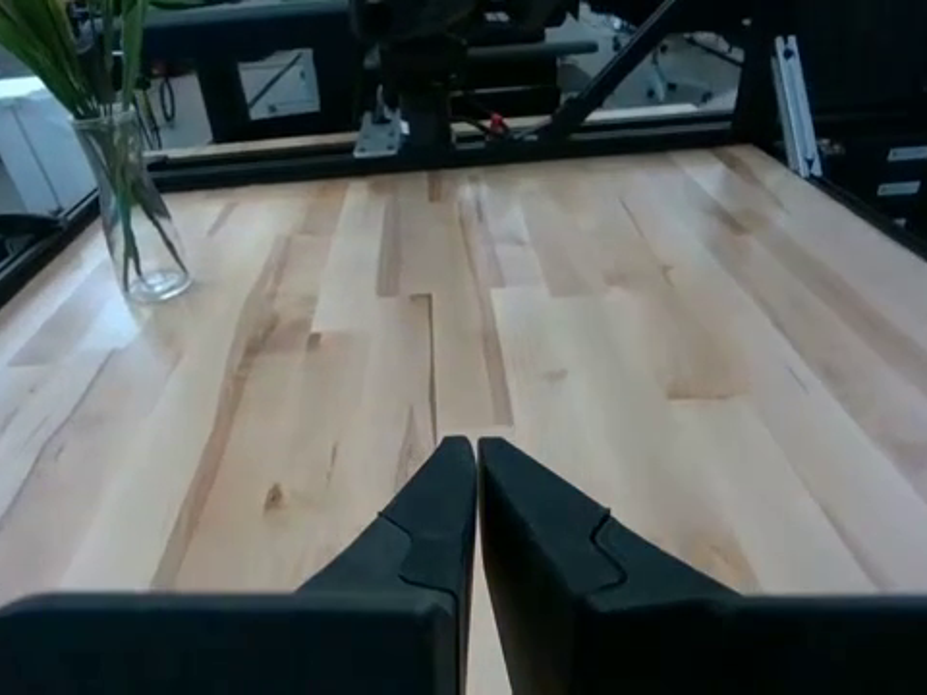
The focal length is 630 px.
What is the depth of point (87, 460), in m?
0.353
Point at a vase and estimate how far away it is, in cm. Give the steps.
Position in the image: (136, 221)
Opposite edges: (107, 117), (161, 300)
Apparent size = √((161 − 107)² + (300 − 117)²) = 191 px
Physical size ≈ 14.4 cm
Depth = focal length × physical size / apparent size = 630 × 14.4 / 191 = 47.5 cm
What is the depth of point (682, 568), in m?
0.063
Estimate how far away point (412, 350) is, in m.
0.415
